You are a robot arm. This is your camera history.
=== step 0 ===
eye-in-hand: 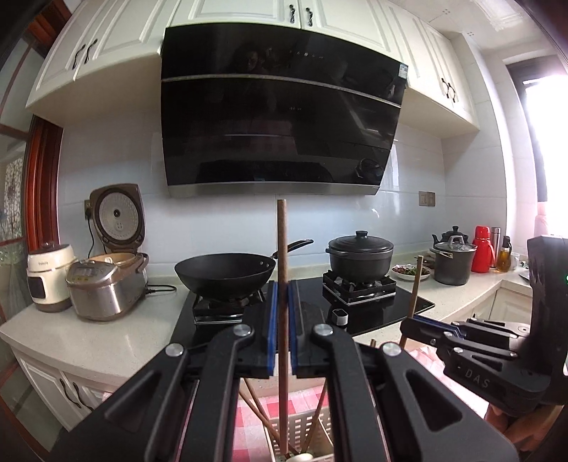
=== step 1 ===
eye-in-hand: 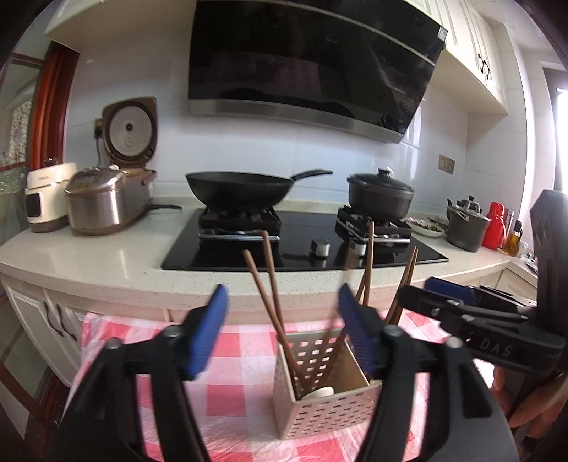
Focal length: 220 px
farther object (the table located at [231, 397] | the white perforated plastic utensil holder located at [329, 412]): table
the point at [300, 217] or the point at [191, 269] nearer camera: point at [191, 269]
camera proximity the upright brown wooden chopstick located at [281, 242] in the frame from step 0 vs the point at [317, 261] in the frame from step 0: upright brown wooden chopstick located at [281, 242] in the frame from step 0
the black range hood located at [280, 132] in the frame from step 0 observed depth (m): 0.71
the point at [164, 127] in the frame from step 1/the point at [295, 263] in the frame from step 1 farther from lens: point at [164, 127] in the frame from step 1
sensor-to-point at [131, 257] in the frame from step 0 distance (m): 0.69
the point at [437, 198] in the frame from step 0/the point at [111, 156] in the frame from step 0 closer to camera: point at [111, 156] in the frame from step 0
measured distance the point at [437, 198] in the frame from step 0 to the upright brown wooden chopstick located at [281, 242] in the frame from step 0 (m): 1.53
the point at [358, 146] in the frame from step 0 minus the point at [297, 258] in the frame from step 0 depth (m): -0.21
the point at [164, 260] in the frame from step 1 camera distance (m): 0.40
